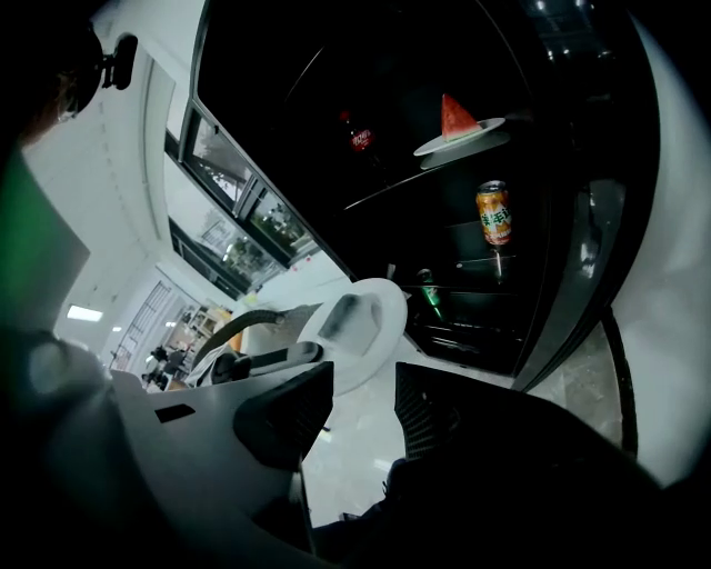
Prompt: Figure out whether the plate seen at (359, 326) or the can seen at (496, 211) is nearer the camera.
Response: The plate is closer to the camera.

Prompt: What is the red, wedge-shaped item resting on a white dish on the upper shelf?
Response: A slice of watermelon

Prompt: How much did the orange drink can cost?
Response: Can't tell from the photo

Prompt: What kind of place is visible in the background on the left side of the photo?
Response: It is a bright indoor room with white walls, large dark-framed windows and ceiling lights.

